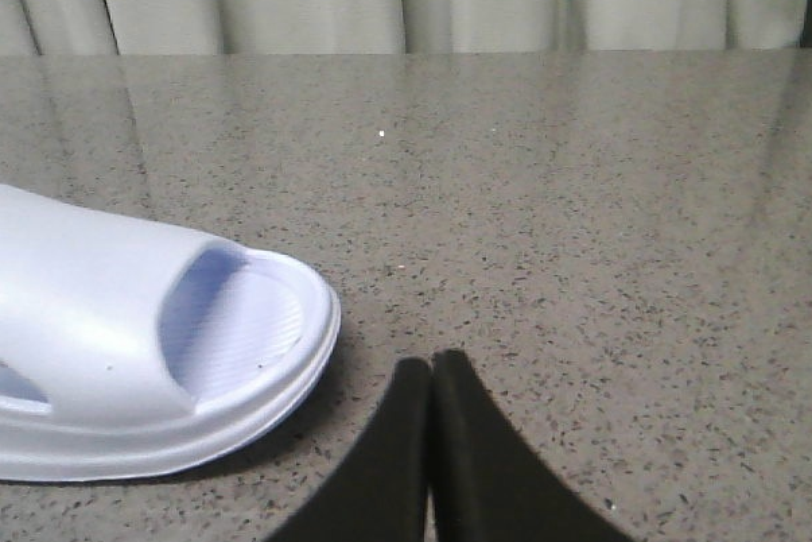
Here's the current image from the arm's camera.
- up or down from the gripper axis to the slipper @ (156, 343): Down.
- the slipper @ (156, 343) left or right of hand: Left.
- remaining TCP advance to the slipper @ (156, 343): 2.4 inches.
